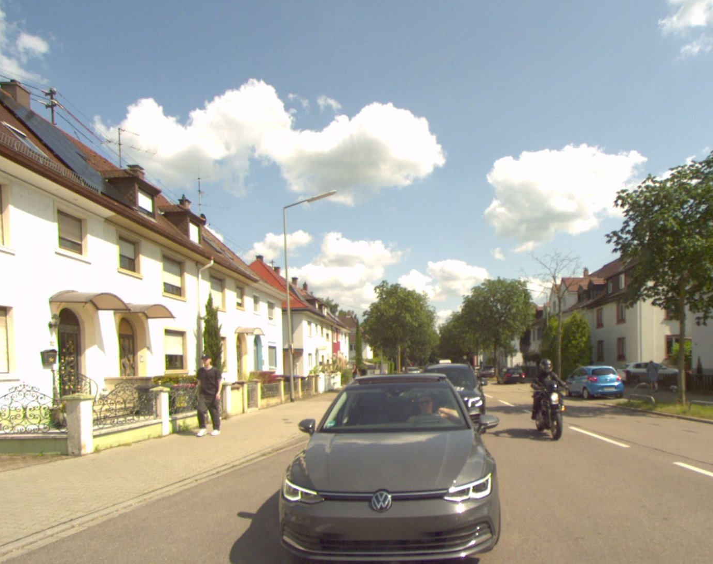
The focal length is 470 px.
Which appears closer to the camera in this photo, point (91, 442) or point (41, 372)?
point (91, 442)

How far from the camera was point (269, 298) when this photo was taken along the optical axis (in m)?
31.2

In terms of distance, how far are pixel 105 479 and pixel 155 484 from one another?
35.0 inches

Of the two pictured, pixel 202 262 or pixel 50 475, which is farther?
pixel 202 262

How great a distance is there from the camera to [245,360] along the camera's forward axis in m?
26.5

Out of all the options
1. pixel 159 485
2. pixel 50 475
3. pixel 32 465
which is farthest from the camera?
pixel 32 465

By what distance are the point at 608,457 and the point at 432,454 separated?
539cm

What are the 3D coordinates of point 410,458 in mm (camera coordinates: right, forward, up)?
(450, 3723, -1464)

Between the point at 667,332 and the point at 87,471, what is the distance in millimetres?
37585

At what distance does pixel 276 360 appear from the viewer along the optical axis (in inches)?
1261

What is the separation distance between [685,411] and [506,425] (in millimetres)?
5792

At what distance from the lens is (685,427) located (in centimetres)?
1103

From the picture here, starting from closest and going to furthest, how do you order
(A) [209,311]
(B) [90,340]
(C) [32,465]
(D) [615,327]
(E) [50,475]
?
(E) [50,475]
(C) [32,465]
(B) [90,340]
(A) [209,311]
(D) [615,327]

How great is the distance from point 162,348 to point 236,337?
722 centimetres

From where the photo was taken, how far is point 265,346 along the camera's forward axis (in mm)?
29596

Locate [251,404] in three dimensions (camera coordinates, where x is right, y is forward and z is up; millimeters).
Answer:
(-3466, 15849, -4121)

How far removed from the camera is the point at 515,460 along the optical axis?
7462 mm

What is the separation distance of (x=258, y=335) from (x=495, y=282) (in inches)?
1120

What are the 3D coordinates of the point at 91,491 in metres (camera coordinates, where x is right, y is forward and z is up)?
(-3.59, 6.44, -2.86)

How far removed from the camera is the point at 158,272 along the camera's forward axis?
18.6 metres

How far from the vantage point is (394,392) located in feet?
17.6

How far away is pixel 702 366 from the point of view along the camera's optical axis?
24998mm
